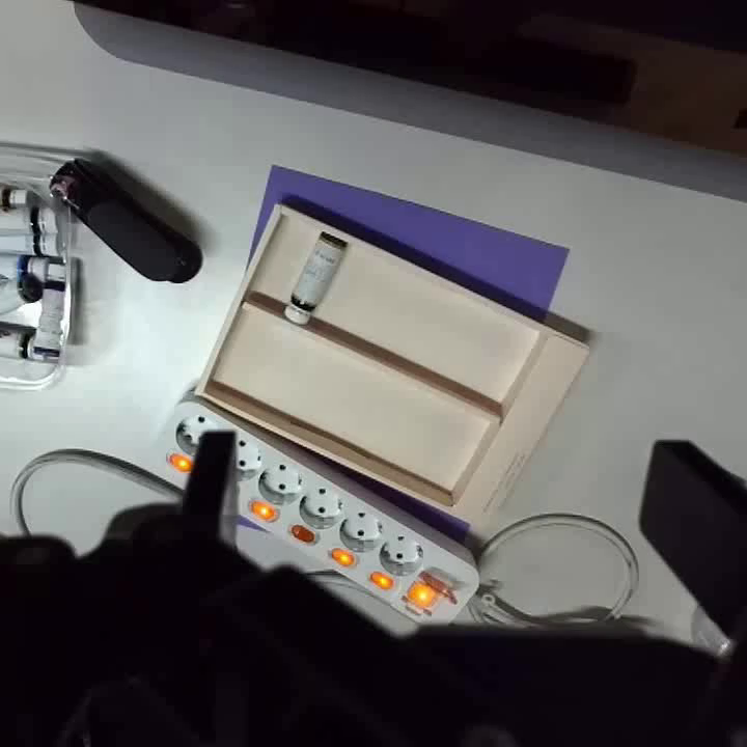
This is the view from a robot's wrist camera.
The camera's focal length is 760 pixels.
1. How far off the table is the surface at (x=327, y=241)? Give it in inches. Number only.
0.6
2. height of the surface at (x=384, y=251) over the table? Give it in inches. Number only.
0.9
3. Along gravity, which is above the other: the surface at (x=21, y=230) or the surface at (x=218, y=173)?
surface at (x=21, y=230)
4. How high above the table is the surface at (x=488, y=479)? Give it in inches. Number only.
1.0
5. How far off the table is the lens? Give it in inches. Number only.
25.7
